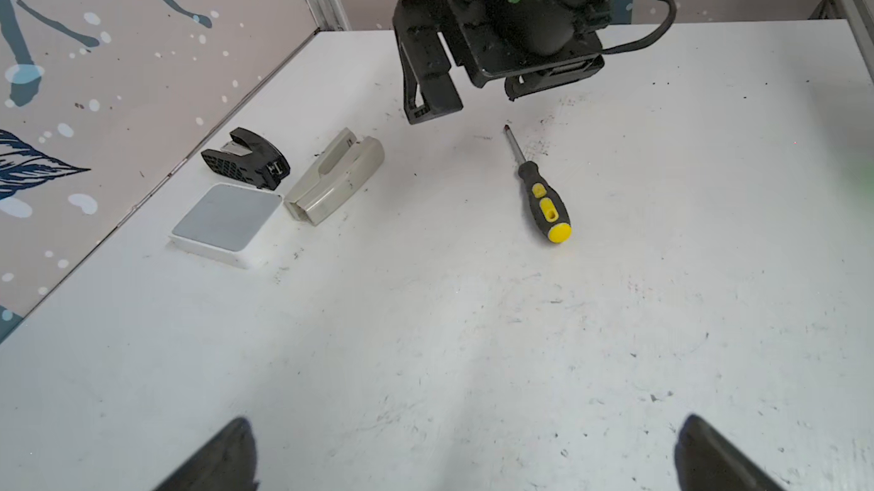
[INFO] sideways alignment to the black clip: 22.5 cm to the left
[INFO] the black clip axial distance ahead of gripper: 35.3 cm
